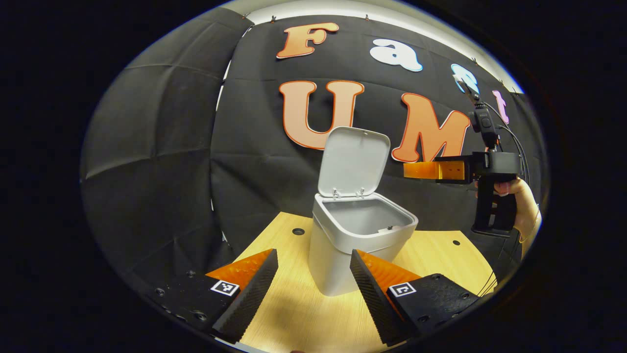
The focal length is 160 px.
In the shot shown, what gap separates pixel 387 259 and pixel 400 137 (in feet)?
1.621

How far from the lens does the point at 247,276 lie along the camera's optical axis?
8.7 centimetres

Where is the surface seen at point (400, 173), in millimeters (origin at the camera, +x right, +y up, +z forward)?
(364, 28, 588)

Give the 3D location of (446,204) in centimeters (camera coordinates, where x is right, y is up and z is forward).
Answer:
(69.5, -14.5, 59.0)

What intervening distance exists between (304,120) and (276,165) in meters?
0.255

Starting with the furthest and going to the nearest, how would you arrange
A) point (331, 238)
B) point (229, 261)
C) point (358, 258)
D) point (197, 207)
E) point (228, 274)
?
1. point (229, 261)
2. point (197, 207)
3. point (331, 238)
4. point (358, 258)
5. point (228, 274)

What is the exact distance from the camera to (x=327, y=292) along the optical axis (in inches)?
13.90

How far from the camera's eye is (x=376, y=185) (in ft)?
1.589

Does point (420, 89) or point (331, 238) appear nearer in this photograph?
point (331, 238)

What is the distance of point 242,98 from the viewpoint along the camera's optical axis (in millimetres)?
558

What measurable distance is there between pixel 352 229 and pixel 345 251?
27.8cm

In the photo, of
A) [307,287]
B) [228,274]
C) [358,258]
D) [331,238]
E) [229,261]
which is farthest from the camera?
[229,261]

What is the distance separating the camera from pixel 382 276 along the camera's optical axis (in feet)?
0.282

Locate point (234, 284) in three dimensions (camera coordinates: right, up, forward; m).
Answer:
(-0.049, -0.074, 0.067)

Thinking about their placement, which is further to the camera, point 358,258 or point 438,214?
point 438,214

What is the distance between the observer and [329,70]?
498 millimetres

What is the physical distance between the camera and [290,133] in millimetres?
620

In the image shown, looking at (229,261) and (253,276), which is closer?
(253,276)

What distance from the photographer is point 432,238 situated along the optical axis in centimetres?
60.7

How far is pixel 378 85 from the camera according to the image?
472 millimetres

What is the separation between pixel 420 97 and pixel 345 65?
0.342m

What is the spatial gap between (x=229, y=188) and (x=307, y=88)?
25.35 inches

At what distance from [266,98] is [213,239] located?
34.26 inches
